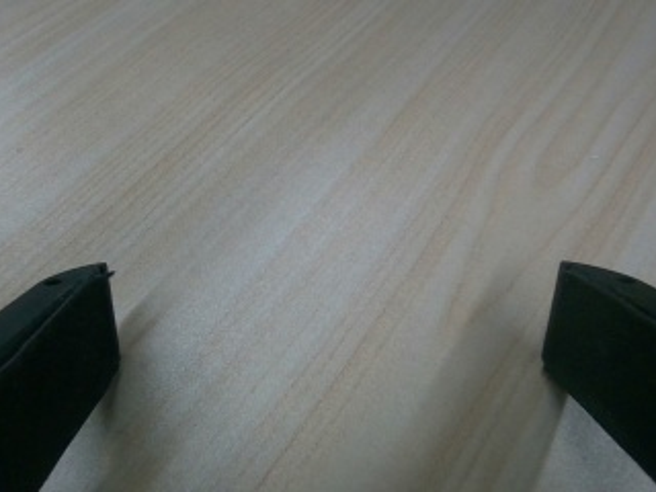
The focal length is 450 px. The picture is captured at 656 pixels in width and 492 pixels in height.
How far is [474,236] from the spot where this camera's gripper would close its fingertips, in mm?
38

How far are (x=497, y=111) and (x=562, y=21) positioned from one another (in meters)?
0.055

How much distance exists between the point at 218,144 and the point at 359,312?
63mm

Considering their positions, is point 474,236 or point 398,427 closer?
point 398,427

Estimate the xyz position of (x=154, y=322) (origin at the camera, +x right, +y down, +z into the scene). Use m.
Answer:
(-0.040, 0.018, 0.100)

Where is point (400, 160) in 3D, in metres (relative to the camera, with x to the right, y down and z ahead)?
(0.020, -0.024, 0.127)

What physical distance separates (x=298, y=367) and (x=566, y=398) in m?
0.056

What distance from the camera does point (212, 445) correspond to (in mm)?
89

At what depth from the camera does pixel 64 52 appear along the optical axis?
14.0 cm

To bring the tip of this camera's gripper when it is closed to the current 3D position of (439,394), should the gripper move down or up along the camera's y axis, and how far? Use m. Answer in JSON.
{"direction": "down", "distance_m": 0.024}

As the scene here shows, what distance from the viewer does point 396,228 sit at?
0.117 meters

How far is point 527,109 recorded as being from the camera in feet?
0.462

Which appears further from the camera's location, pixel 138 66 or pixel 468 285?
pixel 138 66

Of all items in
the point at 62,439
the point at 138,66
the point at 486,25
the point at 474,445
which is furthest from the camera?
the point at 486,25

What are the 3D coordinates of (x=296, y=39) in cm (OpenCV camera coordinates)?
(-1.1, -7.0, 14.9)

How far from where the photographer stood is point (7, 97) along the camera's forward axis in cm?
12.9

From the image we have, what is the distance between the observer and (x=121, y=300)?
0.335 feet

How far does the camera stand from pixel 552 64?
15.1 cm

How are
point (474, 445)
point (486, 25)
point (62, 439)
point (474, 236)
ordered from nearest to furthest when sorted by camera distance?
point (62, 439) < point (474, 445) < point (474, 236) < point (486, 25)

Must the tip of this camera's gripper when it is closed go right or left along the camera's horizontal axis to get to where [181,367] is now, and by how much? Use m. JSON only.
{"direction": "left", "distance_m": 0.033}

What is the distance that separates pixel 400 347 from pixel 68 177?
0.098m

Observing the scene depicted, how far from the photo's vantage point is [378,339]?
0.102 meters

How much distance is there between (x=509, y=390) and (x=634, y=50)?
13.0 centimetres

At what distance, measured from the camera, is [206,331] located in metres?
0.100

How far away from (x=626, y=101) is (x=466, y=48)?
0.170ft

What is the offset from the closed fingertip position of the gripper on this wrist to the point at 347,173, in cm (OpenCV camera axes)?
(0.4, -2.8, 1.0)

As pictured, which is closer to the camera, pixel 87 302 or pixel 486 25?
pixel 87 302
